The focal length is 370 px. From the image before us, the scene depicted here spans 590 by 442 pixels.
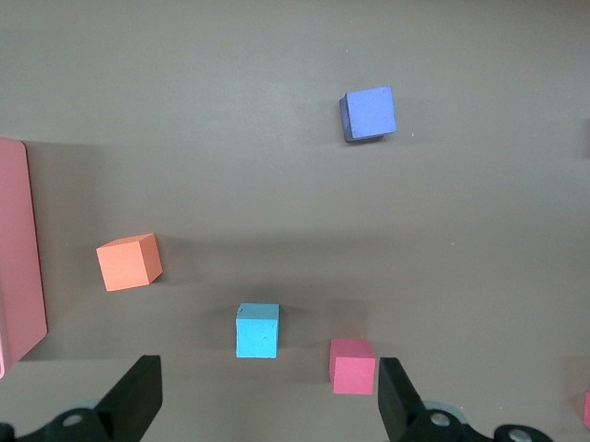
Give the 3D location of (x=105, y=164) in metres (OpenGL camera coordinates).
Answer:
(-0.276, 0.081, -0.534)

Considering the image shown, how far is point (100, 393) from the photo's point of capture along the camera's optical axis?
58.9cm

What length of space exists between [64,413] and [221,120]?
47.0cm

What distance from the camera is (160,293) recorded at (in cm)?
56.6

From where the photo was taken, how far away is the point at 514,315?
58.8 cm

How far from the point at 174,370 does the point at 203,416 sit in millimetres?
95

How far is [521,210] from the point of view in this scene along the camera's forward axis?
562mm

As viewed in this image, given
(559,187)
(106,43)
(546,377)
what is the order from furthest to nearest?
1. (546,377)
2. (559,187)
3. (106,43)

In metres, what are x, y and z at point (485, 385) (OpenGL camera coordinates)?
(0.319, -0.275, -0.607)

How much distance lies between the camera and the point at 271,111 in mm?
529

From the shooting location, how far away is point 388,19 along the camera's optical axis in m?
0.514

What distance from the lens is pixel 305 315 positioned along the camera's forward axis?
579mm

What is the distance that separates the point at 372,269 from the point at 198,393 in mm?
347

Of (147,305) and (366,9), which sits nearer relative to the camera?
(366,9)

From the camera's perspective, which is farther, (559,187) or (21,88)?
(559,187)

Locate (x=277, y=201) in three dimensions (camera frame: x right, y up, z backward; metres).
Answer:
(-0.026, 0.028, -0.549)

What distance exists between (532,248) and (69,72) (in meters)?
0.732

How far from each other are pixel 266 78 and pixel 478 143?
0.323 meters

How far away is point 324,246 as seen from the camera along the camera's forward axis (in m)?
0.562

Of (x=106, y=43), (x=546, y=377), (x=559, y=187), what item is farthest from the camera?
(x=546, y=377)

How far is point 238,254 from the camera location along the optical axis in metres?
0.560

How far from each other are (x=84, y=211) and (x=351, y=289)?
42.0cm

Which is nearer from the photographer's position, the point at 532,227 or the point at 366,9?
the point at 366,9
